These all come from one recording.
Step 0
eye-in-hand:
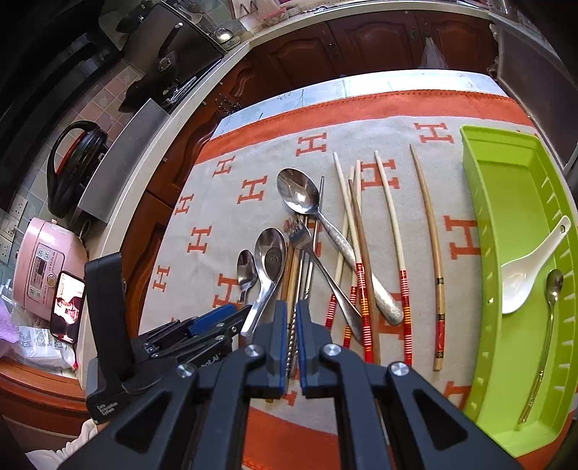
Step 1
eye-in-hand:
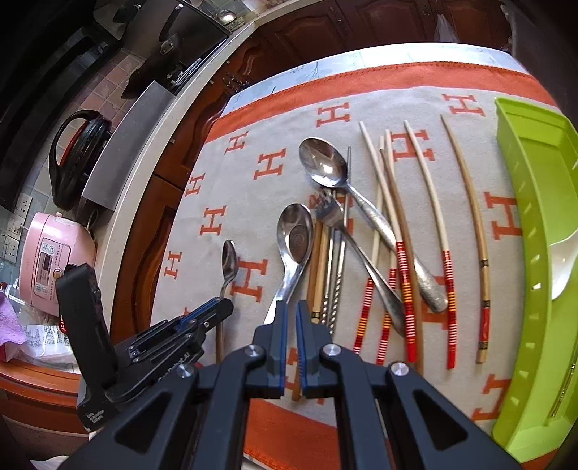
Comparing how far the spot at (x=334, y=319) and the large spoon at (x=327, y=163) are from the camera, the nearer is the spot at (x=334, y=319).
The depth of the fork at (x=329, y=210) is 7.3 in.
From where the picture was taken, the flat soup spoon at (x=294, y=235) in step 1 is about 8.3 in away.
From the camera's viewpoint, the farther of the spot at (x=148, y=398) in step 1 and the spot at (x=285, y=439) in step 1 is the spot at (x=285, y=439) in step 1.
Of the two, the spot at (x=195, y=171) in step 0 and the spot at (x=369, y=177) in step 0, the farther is the spot at (x=195, y=171) in step 0.
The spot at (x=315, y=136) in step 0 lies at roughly 11.7 in from the camera.
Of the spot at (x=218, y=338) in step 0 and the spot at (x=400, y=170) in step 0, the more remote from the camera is the spot at (x=400, y=170) in step 0.
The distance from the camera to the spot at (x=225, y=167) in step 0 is 14.6 in.
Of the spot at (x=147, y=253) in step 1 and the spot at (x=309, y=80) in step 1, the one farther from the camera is the spot at (x=147, y=253) in step 1.
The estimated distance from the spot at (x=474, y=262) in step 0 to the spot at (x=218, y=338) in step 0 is 8.7 in.
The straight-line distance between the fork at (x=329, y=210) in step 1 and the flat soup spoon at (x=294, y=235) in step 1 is 1.7 in.
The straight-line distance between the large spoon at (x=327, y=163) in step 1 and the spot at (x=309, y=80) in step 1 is 9.5 in.
